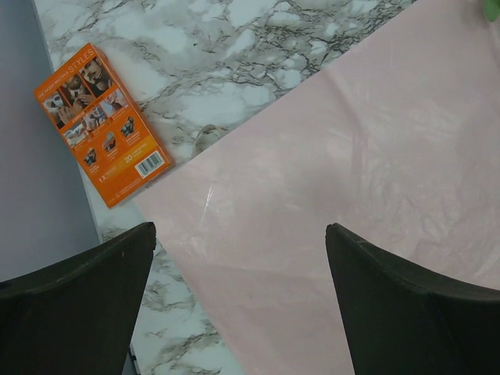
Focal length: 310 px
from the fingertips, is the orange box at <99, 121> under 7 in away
no
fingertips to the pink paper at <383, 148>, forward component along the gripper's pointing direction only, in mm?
178
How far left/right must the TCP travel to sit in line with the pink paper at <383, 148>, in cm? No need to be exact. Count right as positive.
16
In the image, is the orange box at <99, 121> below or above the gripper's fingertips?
above
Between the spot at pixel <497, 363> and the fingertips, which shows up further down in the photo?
the spot at pixel <497, 363>
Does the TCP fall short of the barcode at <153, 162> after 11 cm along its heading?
yes
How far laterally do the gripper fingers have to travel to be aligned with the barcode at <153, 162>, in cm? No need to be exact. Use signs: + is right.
-11
